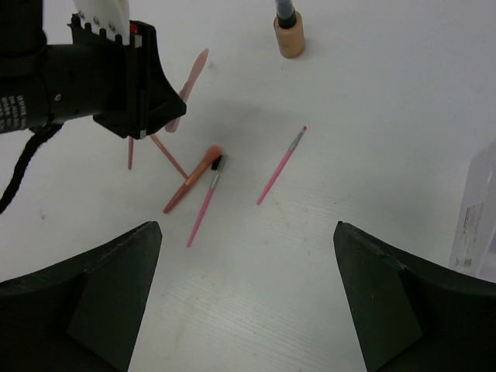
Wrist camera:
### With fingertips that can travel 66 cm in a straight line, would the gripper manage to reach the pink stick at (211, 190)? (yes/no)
Yes

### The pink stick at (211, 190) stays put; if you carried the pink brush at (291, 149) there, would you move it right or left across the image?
Left

